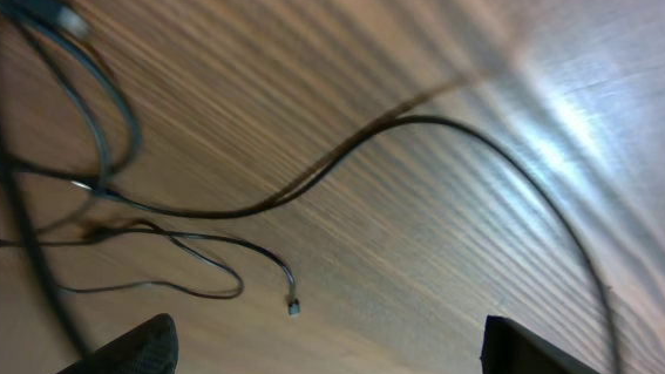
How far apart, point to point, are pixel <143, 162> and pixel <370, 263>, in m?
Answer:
0.164
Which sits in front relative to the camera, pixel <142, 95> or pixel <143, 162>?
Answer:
pixel <142, 95>
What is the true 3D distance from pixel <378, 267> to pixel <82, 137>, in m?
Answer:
0.209
